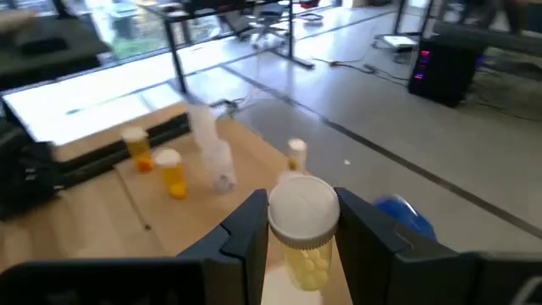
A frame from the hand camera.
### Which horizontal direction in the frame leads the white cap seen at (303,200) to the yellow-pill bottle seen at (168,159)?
left

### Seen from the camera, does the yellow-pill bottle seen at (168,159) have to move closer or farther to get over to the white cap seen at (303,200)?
closer

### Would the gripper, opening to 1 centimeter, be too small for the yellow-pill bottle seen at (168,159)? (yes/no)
yes

